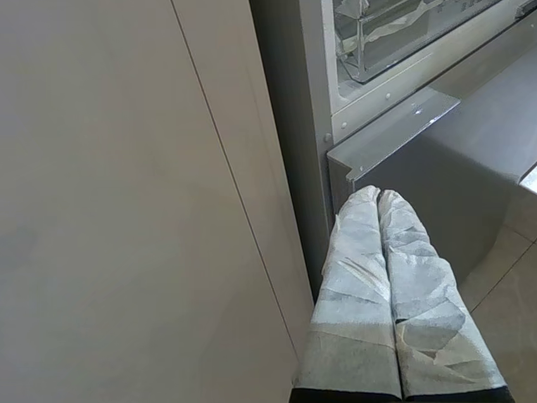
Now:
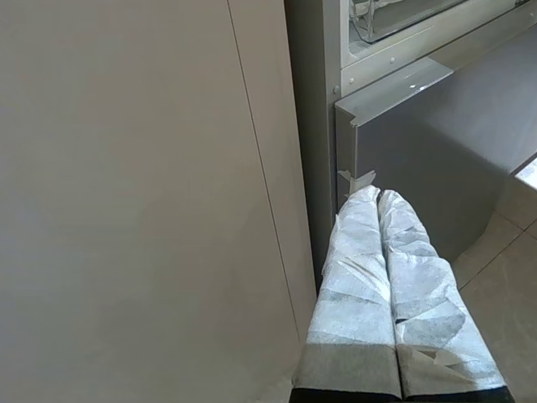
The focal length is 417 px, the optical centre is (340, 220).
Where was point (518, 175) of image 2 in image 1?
[522, 183]
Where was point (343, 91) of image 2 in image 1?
[335, 138]
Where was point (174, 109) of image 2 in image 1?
[139, 188]
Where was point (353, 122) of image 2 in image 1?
[349, 176]
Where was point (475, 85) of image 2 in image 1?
[480, 112]
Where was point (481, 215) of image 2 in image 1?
[489, 232]
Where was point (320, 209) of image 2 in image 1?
[318, 257]
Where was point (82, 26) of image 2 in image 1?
[7, 118]
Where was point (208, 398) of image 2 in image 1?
out of view
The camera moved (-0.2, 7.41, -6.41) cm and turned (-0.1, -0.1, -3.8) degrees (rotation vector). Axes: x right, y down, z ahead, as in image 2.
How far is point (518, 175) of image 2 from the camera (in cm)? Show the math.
Match in image 1: (522, 183)
Lens distortion: small
With the camera's turn undone = (522, 183) rotated by (0.1, 0.1, 3.8) degrees = (525, 194)
Disparity in y = 194 - 175 = 19 px
Pixels from centre = 194 - 220 = -26 px
Depth = (focal length · move down - pixels from centre · move ahead) / disparity = (417 · 7.41 - (-26) · (-6.41)) / 19 = (3089.97 - 166.66) / 19 = 2923.31 / 19 = 153.9 cm
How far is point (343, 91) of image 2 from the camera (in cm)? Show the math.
Match in image 1: (335, 138)
Lens distortion: small
With the camera's turn undone = (335, 138) rotated by (0.1, 0.1, 3.8) degrees = (341, 137)
Disparity in y = 137 - 91 = 46 px
Pixels from centre = 137 - 220 = -83 px
Depth = (focal length · move down - pixels from centre · move ahead) / disparity = (417 · 7.41 - (-83) · (-6.41)) / 46 = (3089.97 - 532.03) / 46 = 2557.94 / 46 = 55.6 cm
